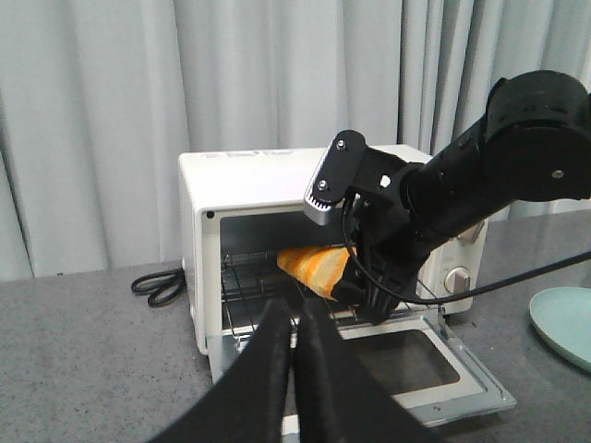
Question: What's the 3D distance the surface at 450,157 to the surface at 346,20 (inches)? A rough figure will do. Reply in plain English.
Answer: My estimate is 20 inches.

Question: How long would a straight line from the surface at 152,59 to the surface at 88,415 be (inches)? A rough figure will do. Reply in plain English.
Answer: The distance is about 18 inches.

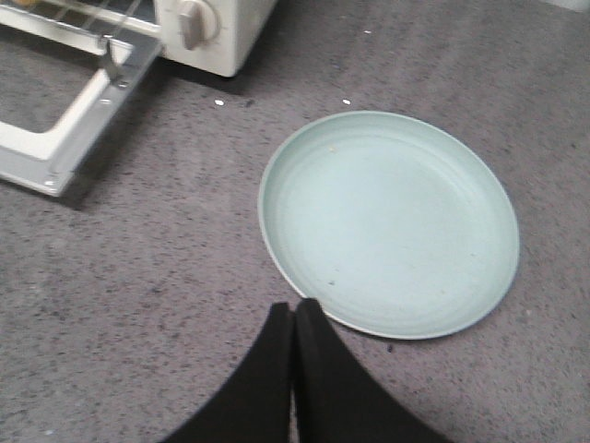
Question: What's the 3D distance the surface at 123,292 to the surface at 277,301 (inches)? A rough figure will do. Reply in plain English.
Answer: My estimate is 4 inches.

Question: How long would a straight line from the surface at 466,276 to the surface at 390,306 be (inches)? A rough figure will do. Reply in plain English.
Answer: The distance is about 3 inches.

